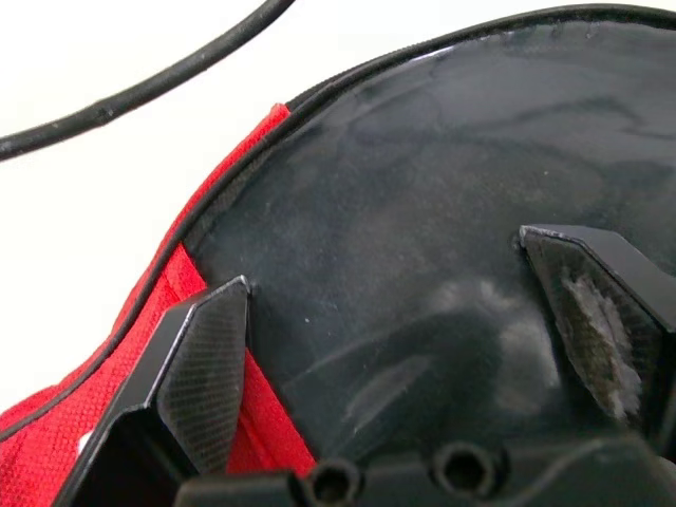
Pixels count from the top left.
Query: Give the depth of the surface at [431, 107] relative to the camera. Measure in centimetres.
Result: 12.3 cm.
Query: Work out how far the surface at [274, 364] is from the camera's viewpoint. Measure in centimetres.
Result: 9.9 cm.
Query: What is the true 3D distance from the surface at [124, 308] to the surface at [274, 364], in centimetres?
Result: 4.8 cm.
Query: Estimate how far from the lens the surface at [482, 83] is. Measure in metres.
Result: 0.125 m.
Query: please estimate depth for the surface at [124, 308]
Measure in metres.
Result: 0.114 m.
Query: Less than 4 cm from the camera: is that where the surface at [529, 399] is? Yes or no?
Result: No.
